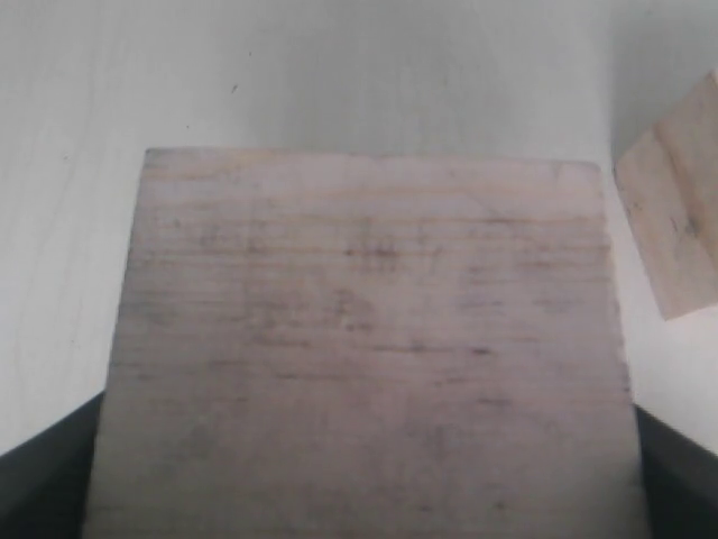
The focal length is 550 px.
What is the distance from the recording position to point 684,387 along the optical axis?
185 mm

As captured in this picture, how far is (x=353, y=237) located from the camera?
0.243ft

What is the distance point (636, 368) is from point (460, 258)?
0.14m

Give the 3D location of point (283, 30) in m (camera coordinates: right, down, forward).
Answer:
(-0.031, -0.089, 0.229)

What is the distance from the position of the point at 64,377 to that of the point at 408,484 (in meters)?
0.16

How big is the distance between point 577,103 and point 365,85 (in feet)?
0.28

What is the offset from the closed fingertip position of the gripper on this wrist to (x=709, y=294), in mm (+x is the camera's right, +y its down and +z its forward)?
(102, -18, 41)

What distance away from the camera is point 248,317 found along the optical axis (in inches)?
2.76

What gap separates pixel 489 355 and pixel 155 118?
185 millimetres

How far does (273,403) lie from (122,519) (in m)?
0.02

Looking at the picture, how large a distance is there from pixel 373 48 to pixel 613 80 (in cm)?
9.7

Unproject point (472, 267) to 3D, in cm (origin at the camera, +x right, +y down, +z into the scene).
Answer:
(1.5, 0.3, 7.3)

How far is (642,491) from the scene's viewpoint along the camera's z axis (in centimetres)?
6.6

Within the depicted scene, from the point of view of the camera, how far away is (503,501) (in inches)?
2.49

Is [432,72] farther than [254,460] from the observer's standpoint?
Yes

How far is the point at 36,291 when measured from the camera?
0.629ft

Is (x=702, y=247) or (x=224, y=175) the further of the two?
(x=702, y=247)

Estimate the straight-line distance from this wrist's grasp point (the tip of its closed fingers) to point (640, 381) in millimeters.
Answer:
116

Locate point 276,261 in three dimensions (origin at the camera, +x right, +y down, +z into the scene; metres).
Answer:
(-0.011, 0.002, 0.073)

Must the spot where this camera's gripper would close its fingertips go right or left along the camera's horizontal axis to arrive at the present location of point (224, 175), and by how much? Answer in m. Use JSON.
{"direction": "left", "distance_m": 0.018}

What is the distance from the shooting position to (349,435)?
65mm

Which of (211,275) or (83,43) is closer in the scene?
(211,275)

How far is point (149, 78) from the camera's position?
0.22 metres

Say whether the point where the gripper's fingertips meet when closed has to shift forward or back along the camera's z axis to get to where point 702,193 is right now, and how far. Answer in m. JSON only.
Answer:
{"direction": "forward", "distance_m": 0.035}

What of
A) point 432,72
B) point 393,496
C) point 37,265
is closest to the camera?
point 393,496

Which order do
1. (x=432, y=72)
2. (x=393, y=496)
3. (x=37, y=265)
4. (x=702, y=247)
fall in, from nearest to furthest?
1. (x=393, y=496)
2. (x=702, y=247)
3. (x=37, y=265)
4. (x=432, y=72)

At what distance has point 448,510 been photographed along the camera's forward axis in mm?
62
